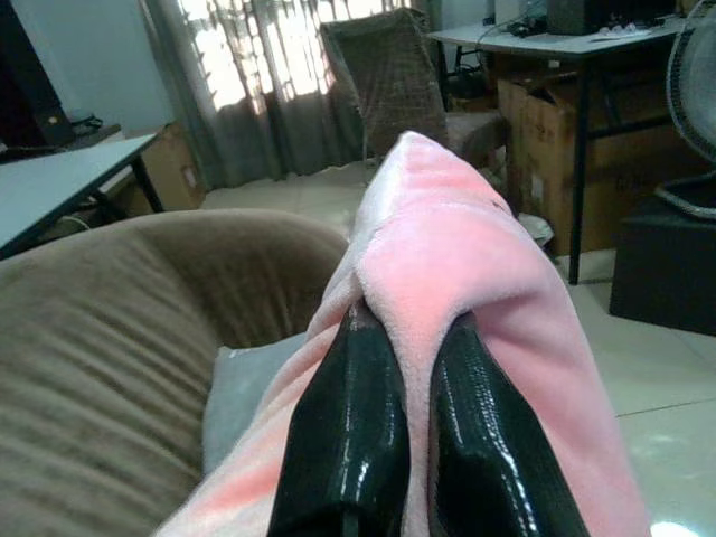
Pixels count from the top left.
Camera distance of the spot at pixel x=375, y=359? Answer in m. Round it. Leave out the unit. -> 0.07
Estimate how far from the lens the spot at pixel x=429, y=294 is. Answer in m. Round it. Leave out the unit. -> 0.08
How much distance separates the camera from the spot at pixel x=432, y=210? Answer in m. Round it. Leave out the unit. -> 0.12
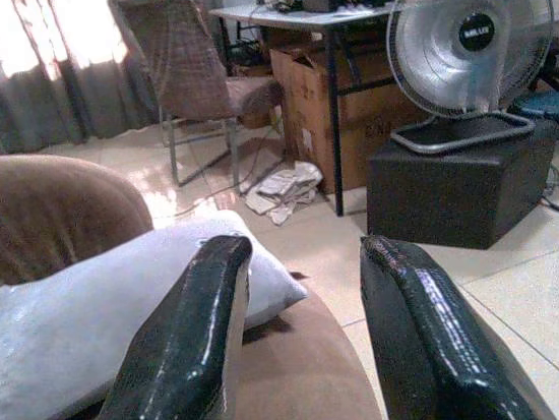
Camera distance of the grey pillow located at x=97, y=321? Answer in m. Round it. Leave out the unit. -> 0.49
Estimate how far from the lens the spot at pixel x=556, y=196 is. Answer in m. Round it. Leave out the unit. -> 1.43
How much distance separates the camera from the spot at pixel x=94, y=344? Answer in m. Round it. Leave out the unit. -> 0.49
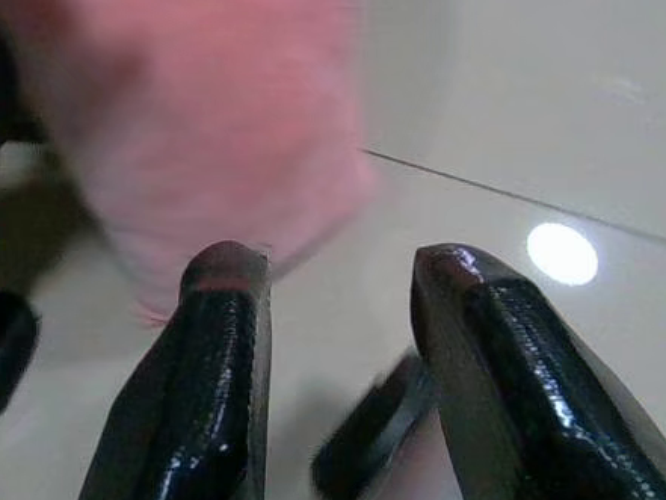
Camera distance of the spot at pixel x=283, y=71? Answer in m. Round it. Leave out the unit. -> 0.36
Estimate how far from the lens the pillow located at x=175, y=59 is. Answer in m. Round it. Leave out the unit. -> 0.32
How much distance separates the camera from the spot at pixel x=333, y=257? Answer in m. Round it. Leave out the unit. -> 0.57
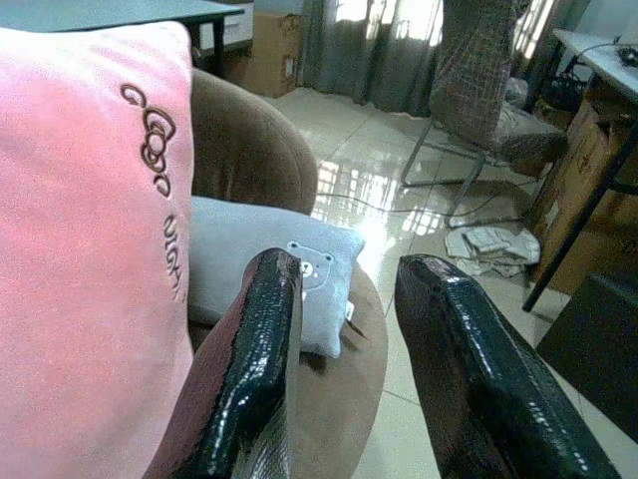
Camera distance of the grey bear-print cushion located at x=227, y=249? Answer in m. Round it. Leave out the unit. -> 0.54
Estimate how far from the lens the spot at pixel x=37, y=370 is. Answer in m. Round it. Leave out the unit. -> 0.19
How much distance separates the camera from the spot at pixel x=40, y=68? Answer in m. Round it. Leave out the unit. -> 0.19
